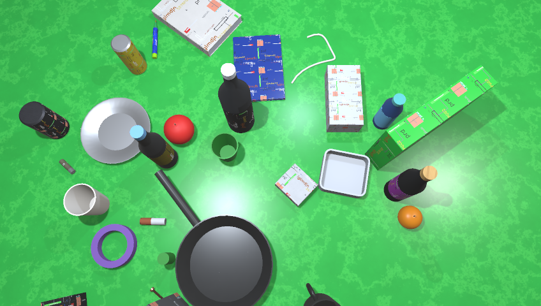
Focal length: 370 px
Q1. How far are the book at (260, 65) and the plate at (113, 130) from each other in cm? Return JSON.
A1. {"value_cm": 45.9}

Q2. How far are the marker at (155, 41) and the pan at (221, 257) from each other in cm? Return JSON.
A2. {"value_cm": 65.9}

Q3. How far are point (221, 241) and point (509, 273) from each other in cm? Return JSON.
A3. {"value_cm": 73.6}

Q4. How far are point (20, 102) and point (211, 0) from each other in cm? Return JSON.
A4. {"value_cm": 63.3}

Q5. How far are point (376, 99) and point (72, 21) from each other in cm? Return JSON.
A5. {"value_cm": 95.5}

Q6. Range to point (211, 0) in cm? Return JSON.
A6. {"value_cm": 110.7}

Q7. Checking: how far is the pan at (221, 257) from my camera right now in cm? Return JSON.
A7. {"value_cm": 93.7}

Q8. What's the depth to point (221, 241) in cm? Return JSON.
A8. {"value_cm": 94.8}

